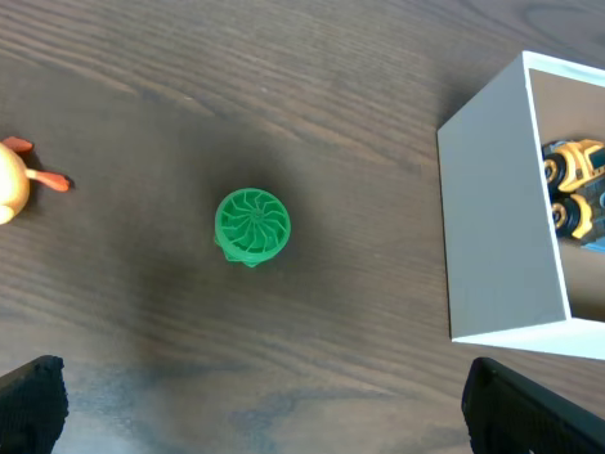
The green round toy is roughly 5.2 centimeters across.
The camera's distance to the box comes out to 23.1 centimeters.
